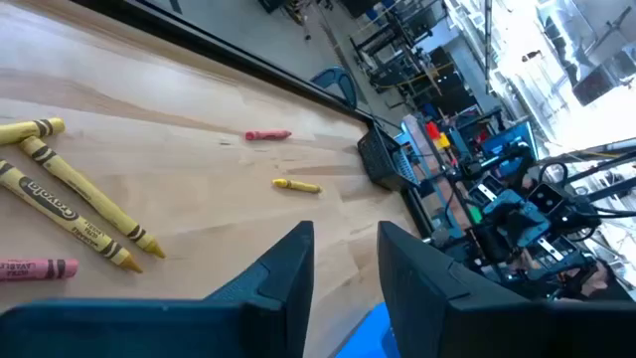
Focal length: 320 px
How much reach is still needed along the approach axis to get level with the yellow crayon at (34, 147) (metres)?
0.063

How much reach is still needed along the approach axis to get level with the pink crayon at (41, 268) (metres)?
0.024

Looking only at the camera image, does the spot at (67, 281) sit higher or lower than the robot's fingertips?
lower

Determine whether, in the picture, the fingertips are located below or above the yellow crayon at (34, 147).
below

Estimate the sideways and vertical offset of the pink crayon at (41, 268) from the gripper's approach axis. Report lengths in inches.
left: 5.3 and down: 1.2

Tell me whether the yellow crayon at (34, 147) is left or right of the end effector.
left

